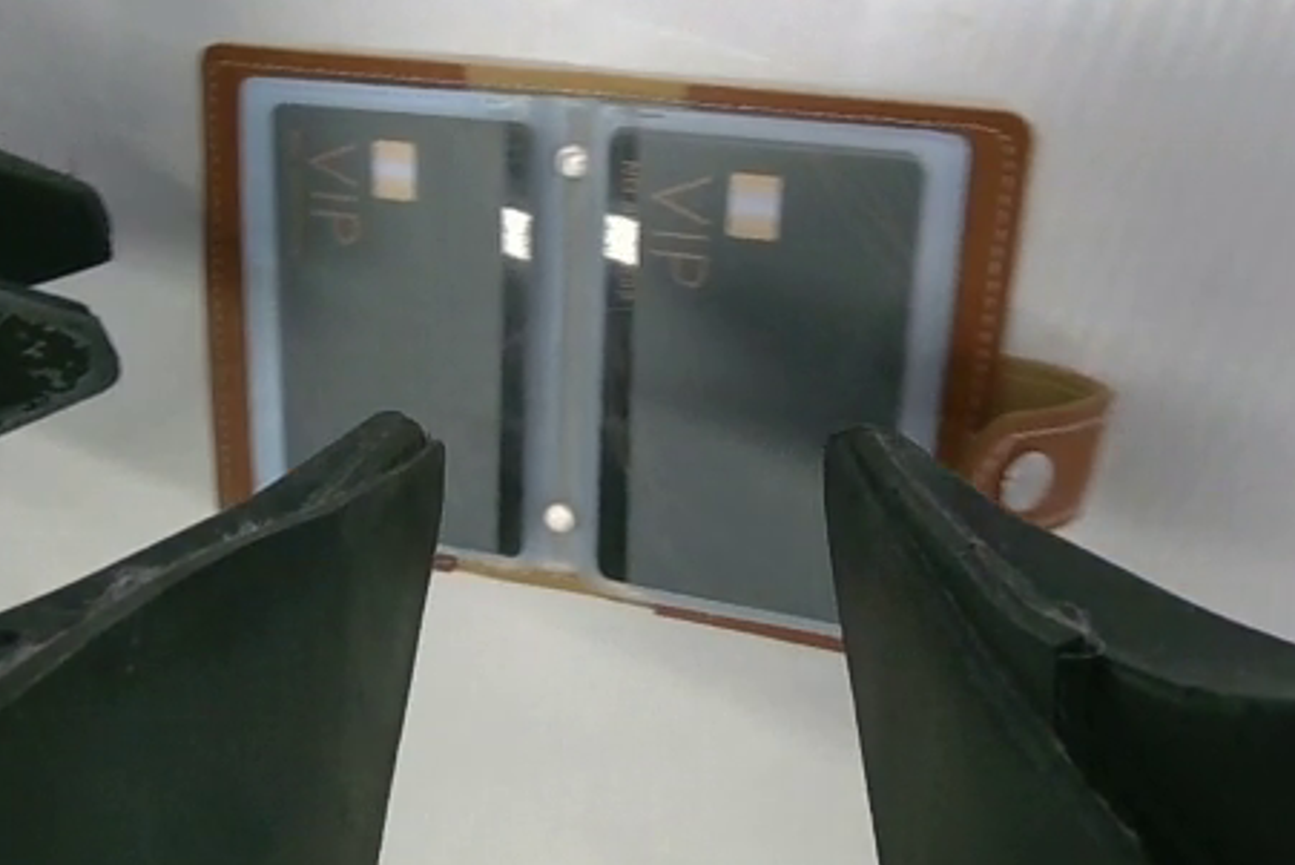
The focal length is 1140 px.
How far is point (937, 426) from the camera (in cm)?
20.0
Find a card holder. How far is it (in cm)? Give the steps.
Location: (633, 291)
Opposite edges: (210, 308), (1110, 397)
Size in the image = √((1110 - 210)² + (397 - 308)²) = 904 px
Real size ≈ 17.3 cm
Depth = focal length · real size / size in the image = 1140 · 17.3 / 904 = 21.8 cm
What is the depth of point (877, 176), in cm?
19.1
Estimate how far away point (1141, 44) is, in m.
0.18
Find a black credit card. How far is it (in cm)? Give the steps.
Location: (759, 265)
Opposite edges: (605, 362), (902, 389)
Size in the image = √((902 - 605)² + (389 - 362)²) = 298 px
Real size ≈ 5.3 cm
Depth = focal length · real size / size in the image = 1140 · 5.3 / 298 = 20.3 cm
